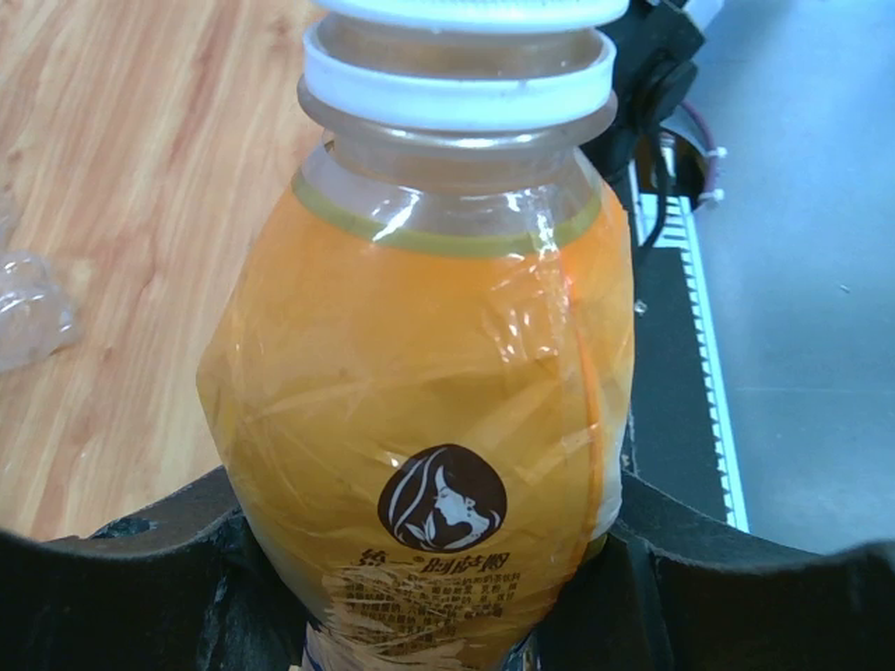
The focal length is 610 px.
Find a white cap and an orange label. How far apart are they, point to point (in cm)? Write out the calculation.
White cap: pixel (434, 104), depth ≈ 5.1 cm
Orange label: pixel (417, 366), depth ≈ 5.7 cm
Offset across the image ≈ 2.2 cm
Depth offset = 5.7 - 5.1 = 0.6 cm
Total distance = sqrt(offset across the image^2 + depth offset^2) = sqrt(2.2^2 + 0.6^2) = 2.3 cm
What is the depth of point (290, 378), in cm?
6.1
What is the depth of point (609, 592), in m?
0.07
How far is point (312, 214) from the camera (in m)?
0.06
